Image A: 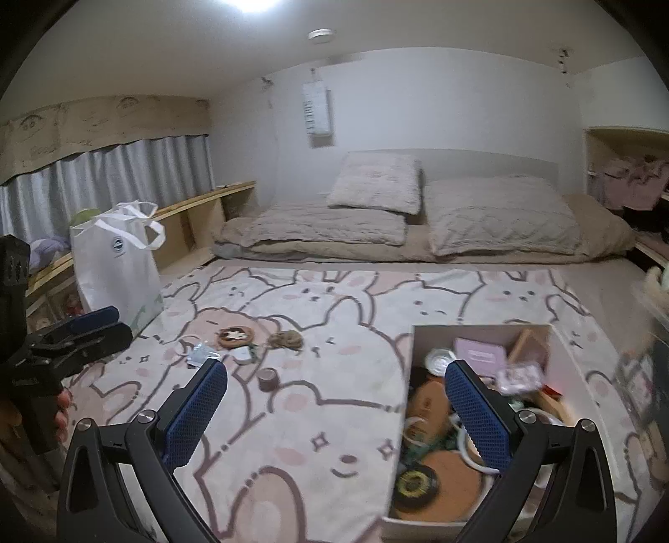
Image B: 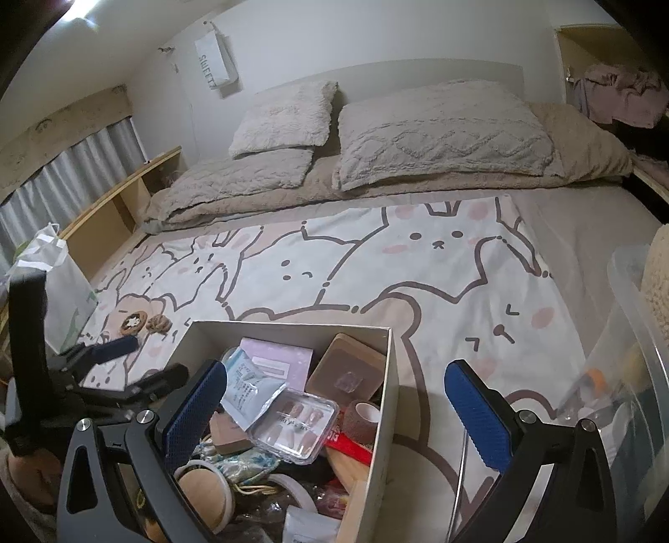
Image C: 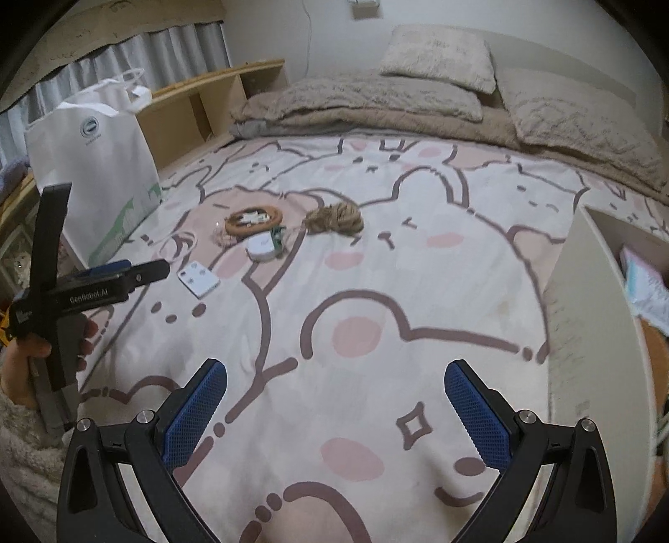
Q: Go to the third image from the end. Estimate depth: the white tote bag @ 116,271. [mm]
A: 492
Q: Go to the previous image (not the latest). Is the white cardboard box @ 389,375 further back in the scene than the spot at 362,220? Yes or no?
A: No.
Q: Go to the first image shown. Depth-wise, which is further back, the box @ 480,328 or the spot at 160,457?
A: box @ 480,328
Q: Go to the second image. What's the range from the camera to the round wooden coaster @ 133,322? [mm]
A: 539
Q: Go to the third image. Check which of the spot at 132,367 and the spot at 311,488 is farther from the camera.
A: spot at 132,367
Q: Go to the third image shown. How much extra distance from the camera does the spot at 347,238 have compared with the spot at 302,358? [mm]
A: 111
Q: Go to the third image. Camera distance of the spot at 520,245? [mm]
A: 265
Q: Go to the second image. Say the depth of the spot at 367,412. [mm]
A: 222
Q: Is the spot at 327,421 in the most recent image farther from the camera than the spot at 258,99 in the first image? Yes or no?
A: No.
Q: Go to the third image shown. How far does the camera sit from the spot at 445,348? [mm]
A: 200
